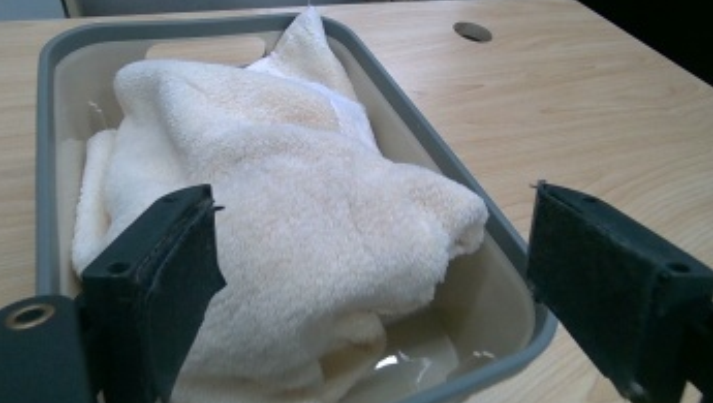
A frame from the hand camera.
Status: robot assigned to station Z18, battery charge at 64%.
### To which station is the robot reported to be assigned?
Station Z18

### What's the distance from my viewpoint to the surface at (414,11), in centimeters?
56.0 cm

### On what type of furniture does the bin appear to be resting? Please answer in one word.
Table

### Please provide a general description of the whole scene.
A crumpled cream towel lies in a beige plastic bin with a grey rim, which rests on a light wood-grain surface. Two dark gripper fingers are visible at the lower left and lower right of the view.

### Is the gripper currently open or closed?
The gripper is open.

